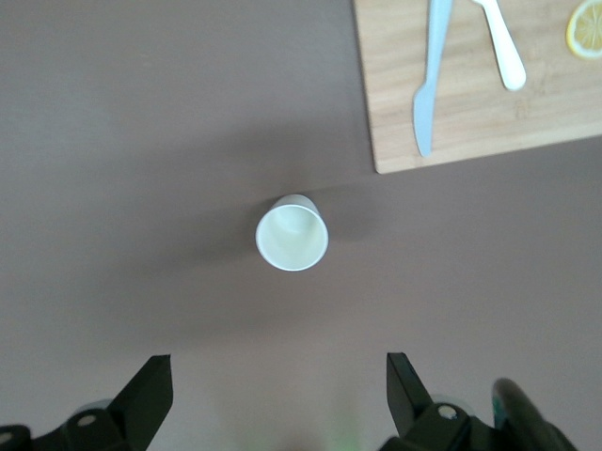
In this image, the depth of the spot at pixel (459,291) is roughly 50.2 cm.
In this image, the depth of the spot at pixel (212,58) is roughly 40.6 cm.
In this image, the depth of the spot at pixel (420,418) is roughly 10.3 cm.
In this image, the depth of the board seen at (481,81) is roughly 39.8 cm.
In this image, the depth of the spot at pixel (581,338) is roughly 52.6 cm.
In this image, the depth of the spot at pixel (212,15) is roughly 39.2 cm.
